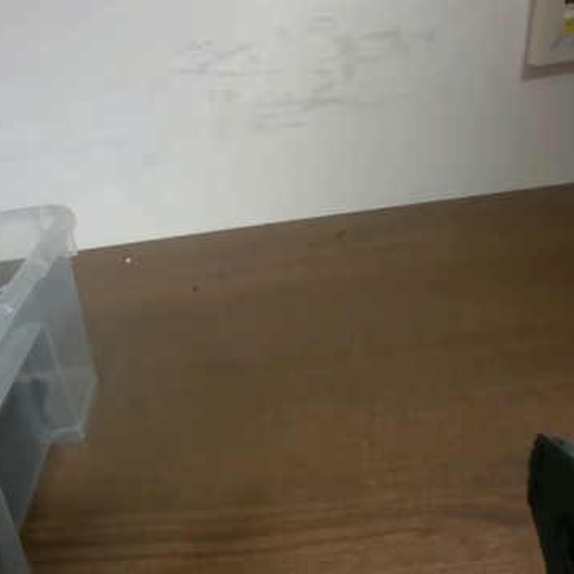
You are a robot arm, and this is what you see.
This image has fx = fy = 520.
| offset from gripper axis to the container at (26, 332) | left: 106mm, down: 55mm |
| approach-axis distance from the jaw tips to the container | 148mm |
